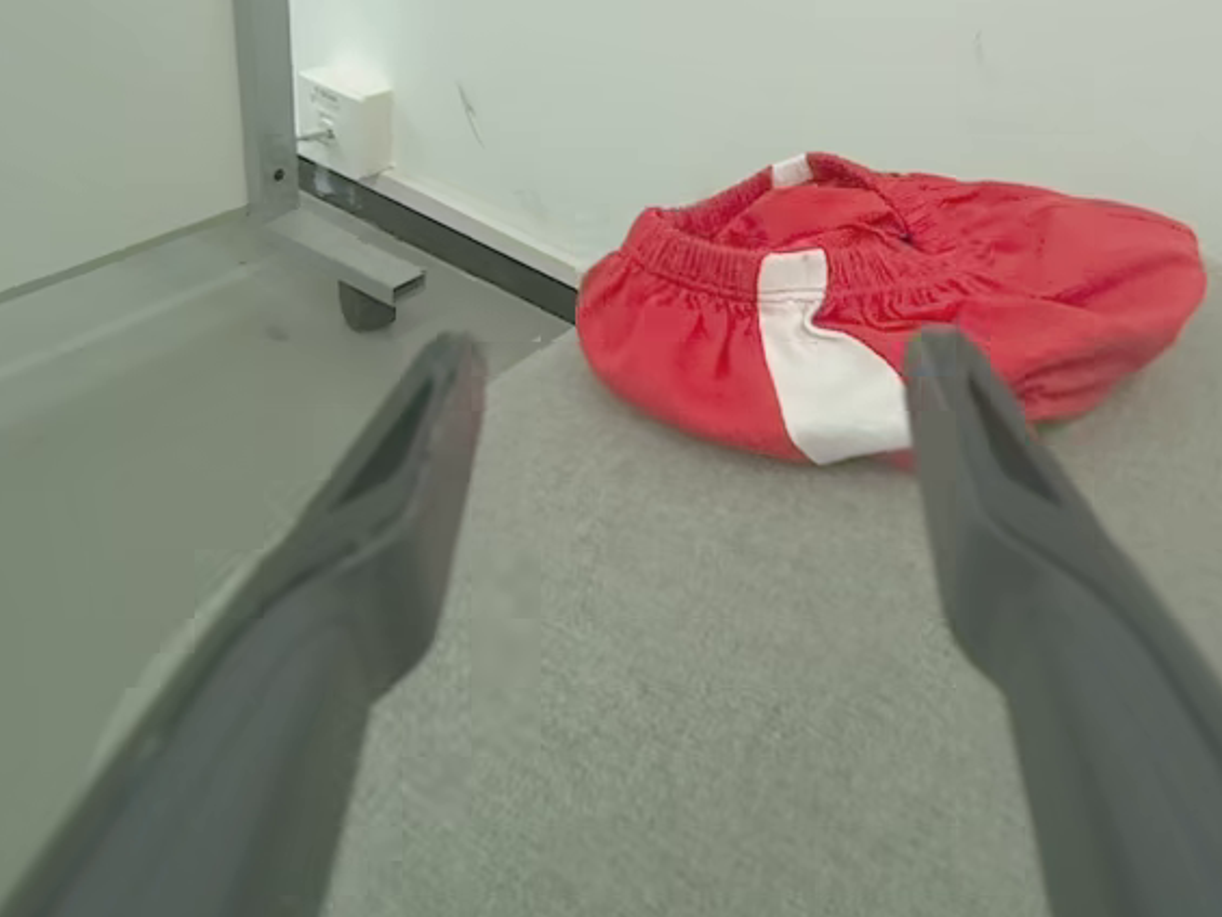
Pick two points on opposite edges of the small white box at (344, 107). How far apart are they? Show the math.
True size ≈ 10.4 cm
Opposite edges: (344, 68), (344, 174)
Apparent size = 174 − 68 = 106 px
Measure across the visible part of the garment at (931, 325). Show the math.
True size ≈ 19.5 cm
Opposite edges: (592, 272), (1149, 360)
Apparent size = √((1149 − 592)² + (360 − 272)²) = 564 px
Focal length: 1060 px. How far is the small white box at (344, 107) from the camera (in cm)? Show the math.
Distance from the camera = focal length × true size / apparent size = 1060 × 10.4 / 106 = 104.0 cm
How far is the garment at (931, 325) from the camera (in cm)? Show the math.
Distance from the camera = focal length × true size / apparent size = 1060 × 19.5 / 564 = 36.6 cm
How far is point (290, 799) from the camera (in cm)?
6.9
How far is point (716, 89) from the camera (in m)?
0.837
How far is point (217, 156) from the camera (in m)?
0.938
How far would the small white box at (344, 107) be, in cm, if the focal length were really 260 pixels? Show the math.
Distance from the camera = focal length × true size / apparent size = 260 × 10.4 / 106 = 25.5 cm
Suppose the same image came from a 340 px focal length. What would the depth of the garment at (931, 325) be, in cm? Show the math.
Distance from the camera = focal length × true size / apparent size = 340 × 19.5 / 564 = 11.8 cm
